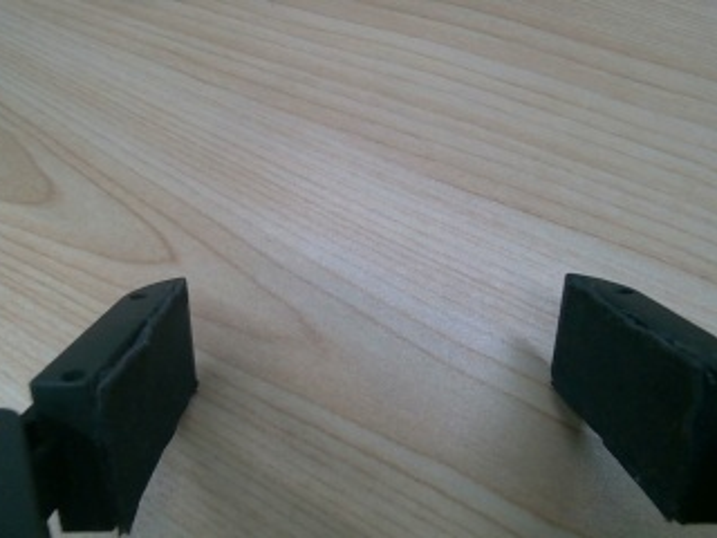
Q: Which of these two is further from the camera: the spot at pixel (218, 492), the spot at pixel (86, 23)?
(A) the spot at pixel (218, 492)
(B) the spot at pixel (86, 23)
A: B
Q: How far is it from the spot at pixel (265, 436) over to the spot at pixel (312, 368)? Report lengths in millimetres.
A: 17 mm
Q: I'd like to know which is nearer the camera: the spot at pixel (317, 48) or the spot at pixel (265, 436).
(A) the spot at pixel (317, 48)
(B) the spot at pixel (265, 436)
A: B
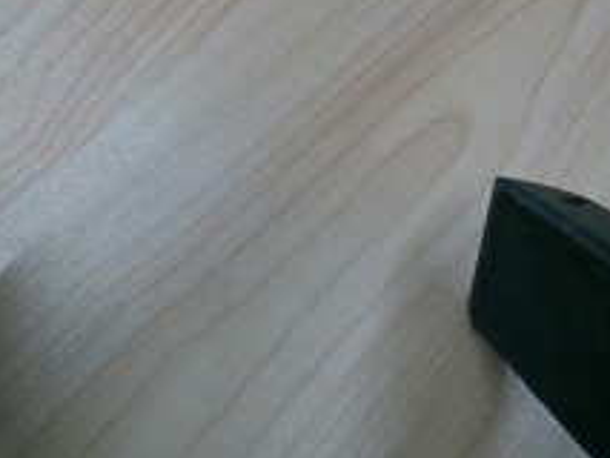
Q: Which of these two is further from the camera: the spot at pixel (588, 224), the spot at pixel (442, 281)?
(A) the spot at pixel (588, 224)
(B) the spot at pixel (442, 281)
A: B
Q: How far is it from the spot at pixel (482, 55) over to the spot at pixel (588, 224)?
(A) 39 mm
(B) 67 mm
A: B
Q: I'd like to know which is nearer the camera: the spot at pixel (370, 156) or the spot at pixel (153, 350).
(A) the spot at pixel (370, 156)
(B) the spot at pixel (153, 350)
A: B
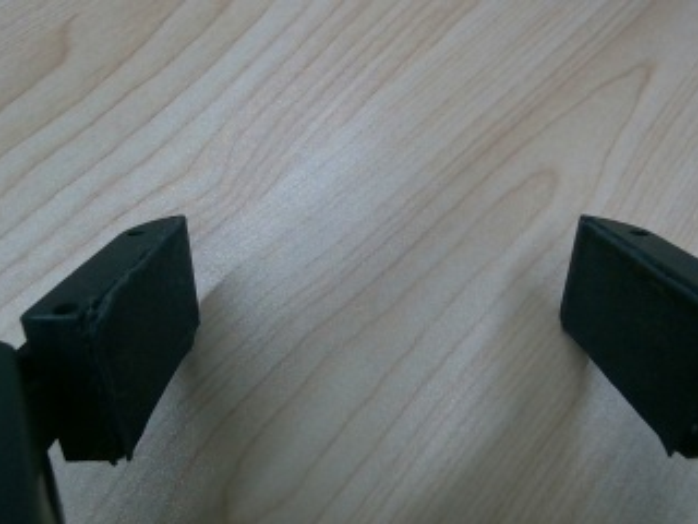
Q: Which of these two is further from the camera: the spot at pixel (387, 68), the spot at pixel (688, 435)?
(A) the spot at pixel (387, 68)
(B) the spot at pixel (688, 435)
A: A
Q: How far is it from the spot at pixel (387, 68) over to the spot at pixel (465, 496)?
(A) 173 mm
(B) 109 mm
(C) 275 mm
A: B
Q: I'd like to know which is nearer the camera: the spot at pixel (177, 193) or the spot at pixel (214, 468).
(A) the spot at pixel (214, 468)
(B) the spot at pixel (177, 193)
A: A
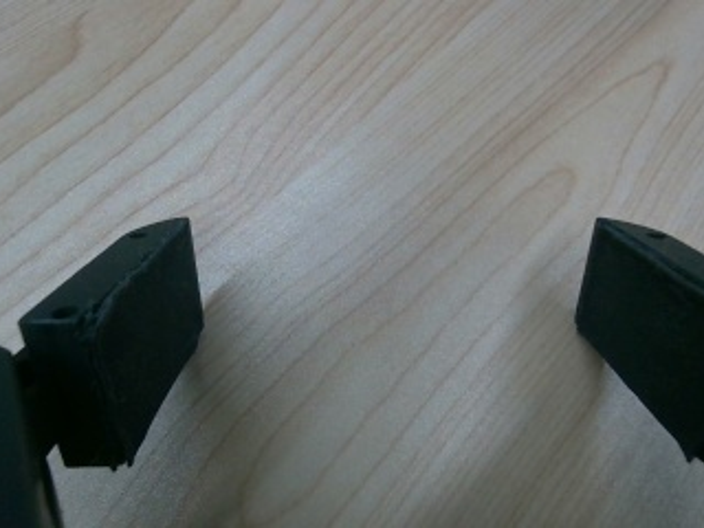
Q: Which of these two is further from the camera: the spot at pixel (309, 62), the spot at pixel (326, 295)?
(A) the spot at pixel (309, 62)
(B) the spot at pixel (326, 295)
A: A
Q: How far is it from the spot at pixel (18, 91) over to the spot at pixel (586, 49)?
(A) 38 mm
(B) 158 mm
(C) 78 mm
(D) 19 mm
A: B
